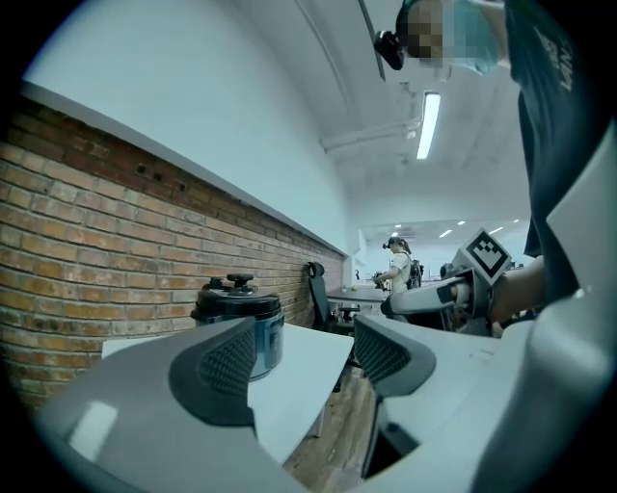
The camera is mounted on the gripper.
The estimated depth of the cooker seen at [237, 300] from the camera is 31cm.
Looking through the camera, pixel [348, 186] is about 319cm away.
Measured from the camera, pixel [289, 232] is 127cm away.
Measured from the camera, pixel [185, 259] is 51cm away.
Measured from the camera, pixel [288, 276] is 122cm away.
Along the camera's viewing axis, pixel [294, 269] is 131cm out.
